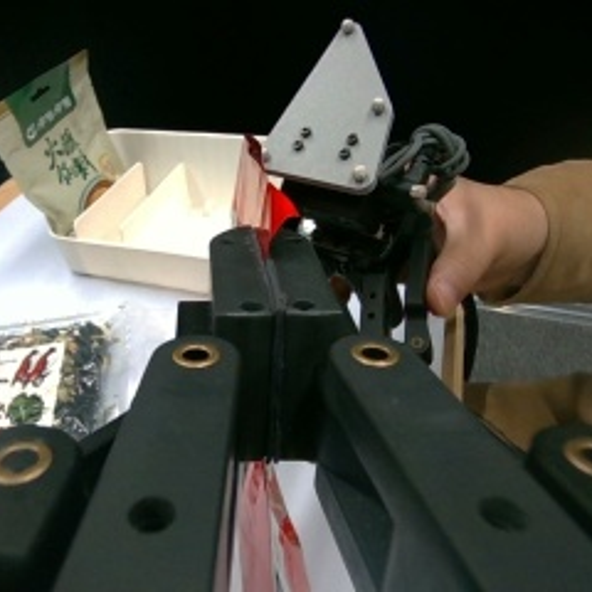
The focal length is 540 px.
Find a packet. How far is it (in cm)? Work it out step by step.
Position in the image: (43, 129)
Opposite edges: (29, 84), (100, 191)
Span in the image = sqrt((100 - 29)^2 + (191 - 84)^2) = 128 px
True span ≈ 11.8 cm
Distance = focal length * true span / span in the image = 540 * 11.8 / 128 = 49.8 cm
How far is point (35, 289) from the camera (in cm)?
51.5
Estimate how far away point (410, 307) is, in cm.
23.3
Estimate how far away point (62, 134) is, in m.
0.496
